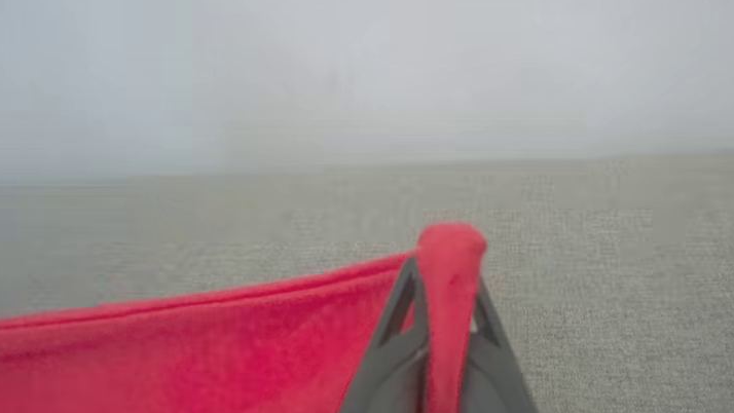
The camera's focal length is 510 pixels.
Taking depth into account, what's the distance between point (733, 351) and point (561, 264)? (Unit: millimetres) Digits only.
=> 87
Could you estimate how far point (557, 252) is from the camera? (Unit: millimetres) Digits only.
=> 250
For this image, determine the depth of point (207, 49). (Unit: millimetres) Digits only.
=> 525
